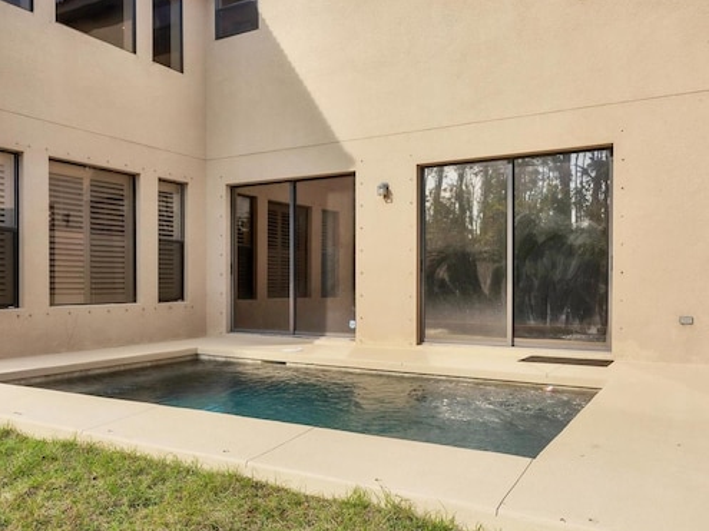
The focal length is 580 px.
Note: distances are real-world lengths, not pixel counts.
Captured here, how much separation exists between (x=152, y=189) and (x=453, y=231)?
4.37 m

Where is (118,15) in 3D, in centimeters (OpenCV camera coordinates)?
(-333, -353, 811)

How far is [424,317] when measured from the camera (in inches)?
315

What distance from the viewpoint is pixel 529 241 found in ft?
24.1

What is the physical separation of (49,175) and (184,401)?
3.87 meters

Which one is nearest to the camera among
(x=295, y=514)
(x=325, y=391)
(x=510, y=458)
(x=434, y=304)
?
(x=295, y=514)

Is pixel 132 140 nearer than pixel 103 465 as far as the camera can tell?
No

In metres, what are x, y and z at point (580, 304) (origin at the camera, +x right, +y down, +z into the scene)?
(2.66, 0.46, 7.07)

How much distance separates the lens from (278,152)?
28.9ft

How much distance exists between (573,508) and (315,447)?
4.39 ft

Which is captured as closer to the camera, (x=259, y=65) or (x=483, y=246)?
(x=483, y=246)

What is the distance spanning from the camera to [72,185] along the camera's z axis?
24.5 feet

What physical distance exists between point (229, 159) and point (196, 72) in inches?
60.0

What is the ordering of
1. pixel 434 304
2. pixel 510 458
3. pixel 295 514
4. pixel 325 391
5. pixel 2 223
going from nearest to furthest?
1. pixel 295 514
2. pixel 510 458
3. pixel 325 391
4. pixel 2 223
5. pixel 434 304

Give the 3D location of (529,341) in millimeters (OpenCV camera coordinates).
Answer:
(2134, 934, 7299)

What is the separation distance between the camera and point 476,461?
294 centimetres

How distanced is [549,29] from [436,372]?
4.27m

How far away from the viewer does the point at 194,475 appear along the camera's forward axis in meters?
2.86

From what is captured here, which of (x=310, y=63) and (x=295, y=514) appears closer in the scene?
(x=295, y=514)

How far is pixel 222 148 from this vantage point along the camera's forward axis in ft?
30.4

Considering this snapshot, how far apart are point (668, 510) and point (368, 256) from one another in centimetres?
593

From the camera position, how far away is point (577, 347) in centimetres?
705

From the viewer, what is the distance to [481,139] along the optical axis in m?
7.43
